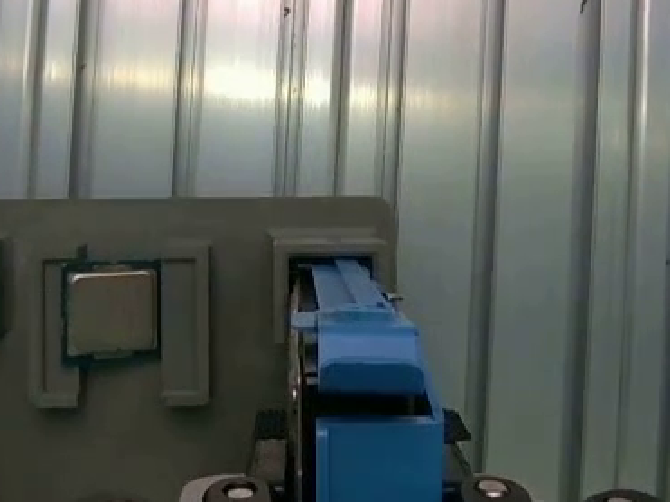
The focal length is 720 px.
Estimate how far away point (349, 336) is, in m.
0.12
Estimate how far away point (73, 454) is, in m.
0.27
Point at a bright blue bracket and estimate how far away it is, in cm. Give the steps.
Position in the image: (378, 463)
Edges: (316, 423), (441, 421)
Span in pixels = √((441 - 316)² + (423 - 421)²) = 125 px
True span ≈ 2.0 cm
Depth = focal length · true span / span in pixels = 720 · 2.0 / 125 = 11.5 cm
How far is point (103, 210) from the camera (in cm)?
27.0
